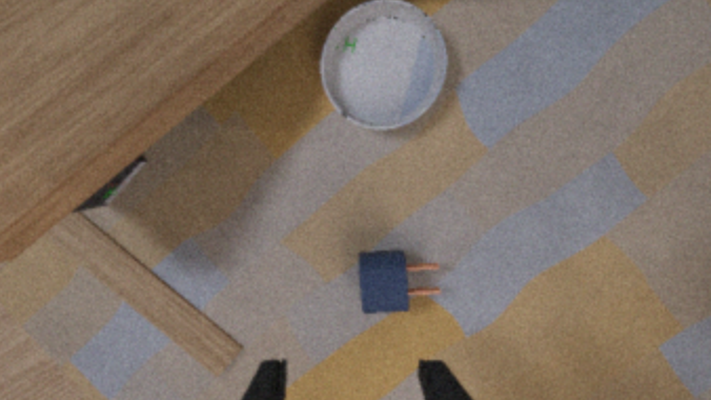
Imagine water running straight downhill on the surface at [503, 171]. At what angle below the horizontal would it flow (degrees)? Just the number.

0

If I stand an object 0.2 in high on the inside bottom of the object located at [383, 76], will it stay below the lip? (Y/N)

Y.

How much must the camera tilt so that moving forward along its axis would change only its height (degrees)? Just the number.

6

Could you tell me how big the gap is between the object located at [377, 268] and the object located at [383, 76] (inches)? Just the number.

2.4

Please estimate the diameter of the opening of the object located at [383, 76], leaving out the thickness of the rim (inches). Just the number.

2.2

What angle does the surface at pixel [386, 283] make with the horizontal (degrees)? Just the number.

3

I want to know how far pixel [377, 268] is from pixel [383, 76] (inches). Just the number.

3.7

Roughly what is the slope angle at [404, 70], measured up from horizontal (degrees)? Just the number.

0

